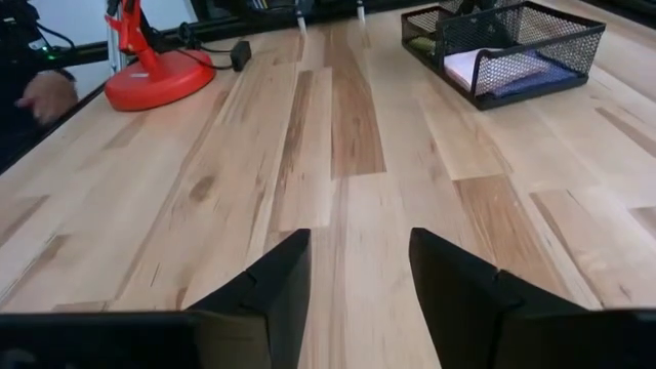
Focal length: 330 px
The distance separating the organizer located at 538,72 from the fingertips is 29cm.
